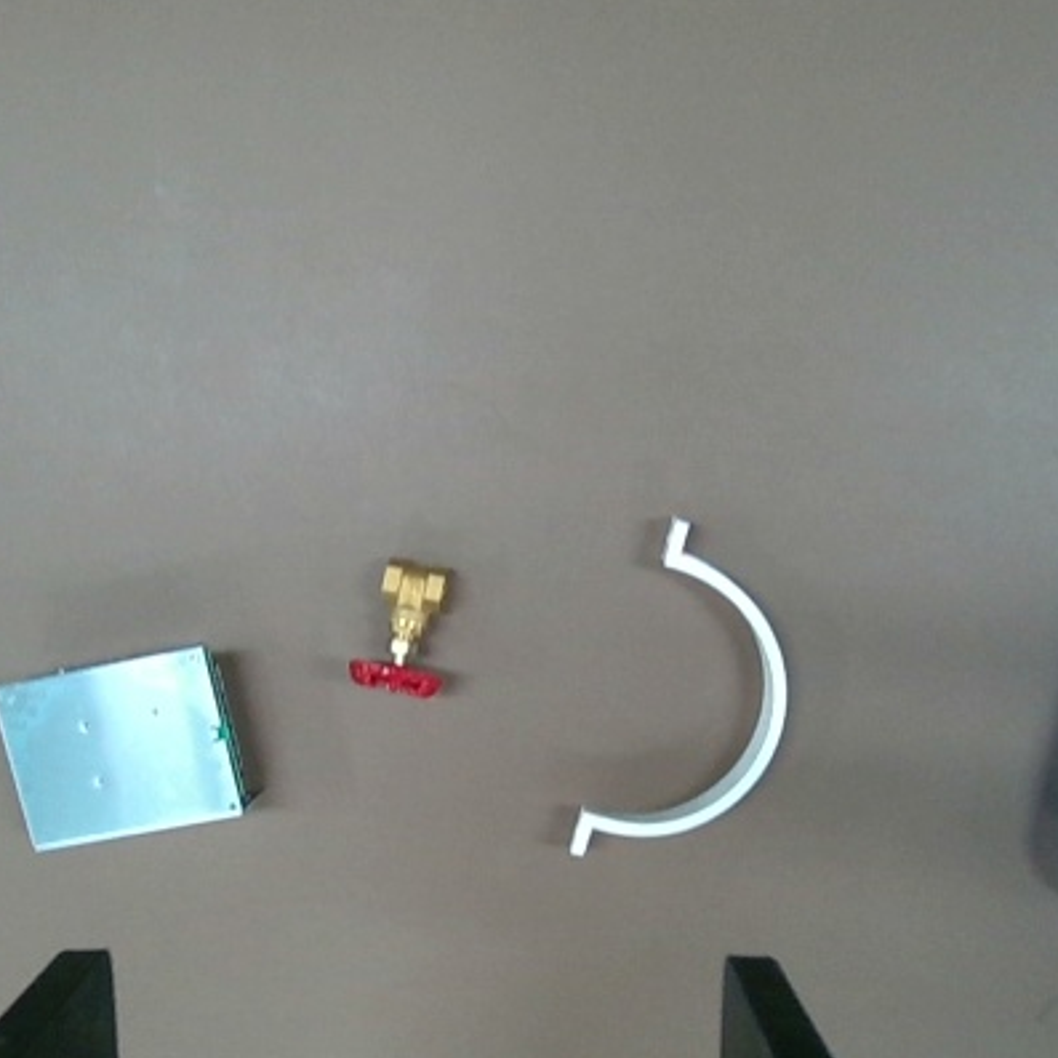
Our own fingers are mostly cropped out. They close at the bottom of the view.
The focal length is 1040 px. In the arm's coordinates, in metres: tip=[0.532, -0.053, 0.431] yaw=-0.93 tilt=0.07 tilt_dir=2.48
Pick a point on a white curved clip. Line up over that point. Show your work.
White curved clip: at (696, 811)
Where the gripper would land: (519, 648)
Gap right in the image ≈ 0.099 m
Gap up in the image ≈ -0.091 m
Image right, in the arm's axes = (cos(yaw), sin(yaw)) = (cos(-0.93), sin(-0.93)) = (0.598, -0.802)
Image up, in the arm's axes = (-sin(yaw), cos(yaw)) = (0.802, 0.598)
Move = gap right · image right + gap up · image up = 0.099 · (0.598, -0.802) + (-0.091) · (0.802, 0.598) = (-0.014, -0.134) m
Target = tip + move = (0.532, -0.053) + (-0.014, -0.134) = (0.518, -0.187) m
Distance to move = √((-0.014)² + (-0.134)²) = 0.135 m
Lined up before the move (within 0.02 m)? 0.135 ≥ 0.02, so no
